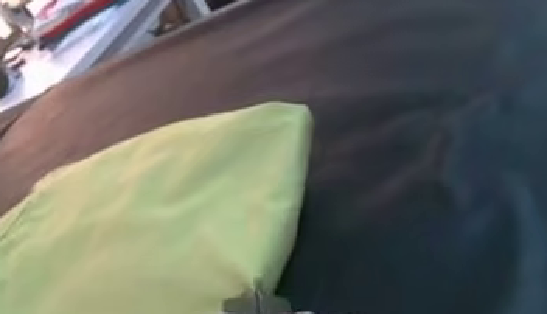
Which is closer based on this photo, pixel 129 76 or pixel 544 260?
pixel 544 260

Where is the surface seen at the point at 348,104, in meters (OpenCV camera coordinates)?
(0.048, -0.033, 0.341)

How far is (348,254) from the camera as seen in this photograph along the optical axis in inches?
9.62

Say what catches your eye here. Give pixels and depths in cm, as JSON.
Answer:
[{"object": "T-shirt", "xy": [118, 254], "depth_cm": 27.8}]

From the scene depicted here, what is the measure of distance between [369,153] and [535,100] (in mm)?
85

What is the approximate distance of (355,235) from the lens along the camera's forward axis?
0.252 m

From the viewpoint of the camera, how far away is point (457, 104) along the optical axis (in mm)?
287

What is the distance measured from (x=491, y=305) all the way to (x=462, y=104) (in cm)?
12.6

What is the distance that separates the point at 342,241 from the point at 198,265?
74 mm

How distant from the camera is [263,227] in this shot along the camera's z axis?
0.864 ft

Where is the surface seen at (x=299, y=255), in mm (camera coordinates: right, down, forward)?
(13, 50, 260)

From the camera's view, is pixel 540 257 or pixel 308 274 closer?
pixel 540 257

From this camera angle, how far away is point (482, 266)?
0.207 metres

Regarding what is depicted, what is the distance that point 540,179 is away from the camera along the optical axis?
225mm

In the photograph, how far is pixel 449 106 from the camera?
289 mm

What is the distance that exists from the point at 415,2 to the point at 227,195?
0.733ft

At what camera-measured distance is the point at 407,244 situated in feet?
0.761

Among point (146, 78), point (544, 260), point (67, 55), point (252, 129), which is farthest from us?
point (67, 55)
